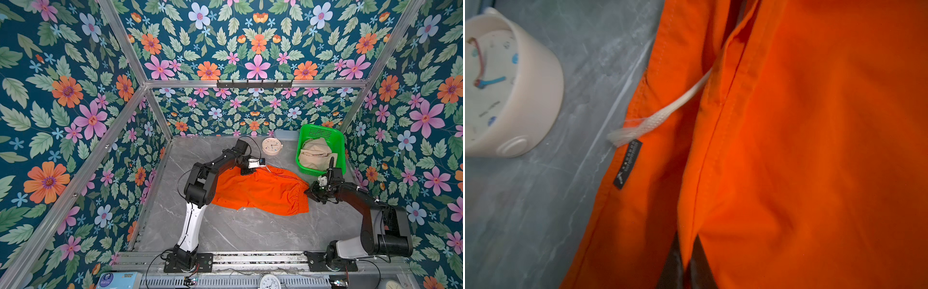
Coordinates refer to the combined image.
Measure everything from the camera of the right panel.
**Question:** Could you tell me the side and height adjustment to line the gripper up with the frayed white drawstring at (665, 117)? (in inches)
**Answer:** In the wrist camera view, aligning the jaws with the frayed white drawstring at (665, 117) takes a move of 0.6 inches left and 2.0 inches up.

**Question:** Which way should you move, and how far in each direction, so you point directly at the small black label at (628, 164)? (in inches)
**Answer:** The sideways and vertical offset from the gripper's axis to the small black label at (628, 164) is 1.8 inches left and 0.6 inches up.

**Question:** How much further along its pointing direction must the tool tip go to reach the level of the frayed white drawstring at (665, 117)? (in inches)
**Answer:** Along where the gripper points, the separation between its tips and the frayed white drawstring at (665, 117) is 2.3 inches.

